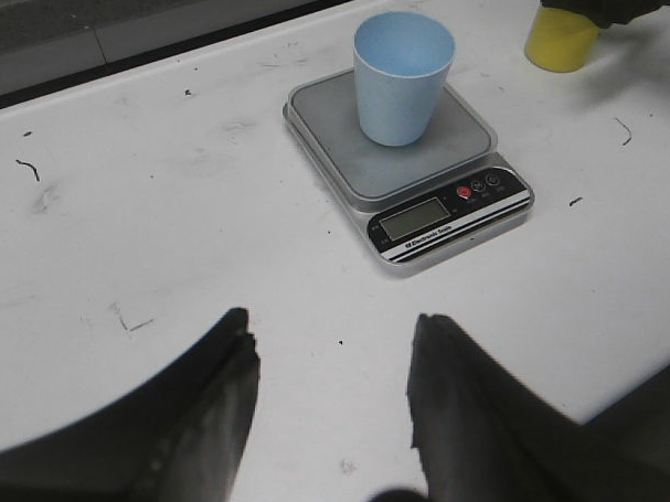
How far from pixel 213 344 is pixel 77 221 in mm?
393

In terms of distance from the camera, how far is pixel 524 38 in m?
0.590

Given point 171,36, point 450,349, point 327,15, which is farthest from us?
point 327,15

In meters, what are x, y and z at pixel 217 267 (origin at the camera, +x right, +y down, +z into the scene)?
(-0.090, 0.013, 0.421)

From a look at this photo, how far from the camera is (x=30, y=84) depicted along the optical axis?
0.520 meters

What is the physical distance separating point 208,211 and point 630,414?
343 mm

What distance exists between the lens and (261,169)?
0.478 meters

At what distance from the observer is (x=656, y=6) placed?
41.8cm

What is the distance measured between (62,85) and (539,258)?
0.478 m

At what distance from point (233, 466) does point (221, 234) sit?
347mm

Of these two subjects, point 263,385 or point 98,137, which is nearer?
point 263,385

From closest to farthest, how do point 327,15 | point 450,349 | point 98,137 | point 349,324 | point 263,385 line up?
point 450,349 < point 263,385 < point 349,324 < point 98,137 < point 327,15

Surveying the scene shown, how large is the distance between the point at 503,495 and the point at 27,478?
60 mm

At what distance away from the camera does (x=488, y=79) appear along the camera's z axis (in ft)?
1.803

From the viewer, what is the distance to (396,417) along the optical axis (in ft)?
1.182

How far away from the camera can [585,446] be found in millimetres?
73

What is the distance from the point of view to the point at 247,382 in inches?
4.40

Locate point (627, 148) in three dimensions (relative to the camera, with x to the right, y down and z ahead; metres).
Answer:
(0.271, -0.095, 0.497)

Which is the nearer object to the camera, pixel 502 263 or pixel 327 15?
pixel 502 263

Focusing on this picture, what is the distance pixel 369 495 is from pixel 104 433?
0.295m

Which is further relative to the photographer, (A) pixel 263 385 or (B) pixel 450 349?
(A) pixel 263 385

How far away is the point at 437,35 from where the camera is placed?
39.9cm

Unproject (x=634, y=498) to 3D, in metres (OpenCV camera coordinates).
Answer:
(0.034, 0.028, 0.062)
